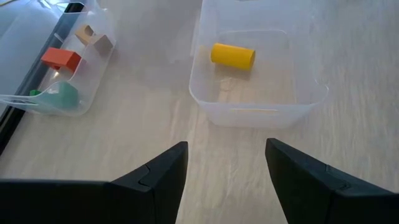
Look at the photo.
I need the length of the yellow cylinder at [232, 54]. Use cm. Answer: 6cm
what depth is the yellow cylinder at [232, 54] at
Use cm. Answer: 29cm
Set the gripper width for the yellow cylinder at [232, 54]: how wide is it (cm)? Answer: 3cm
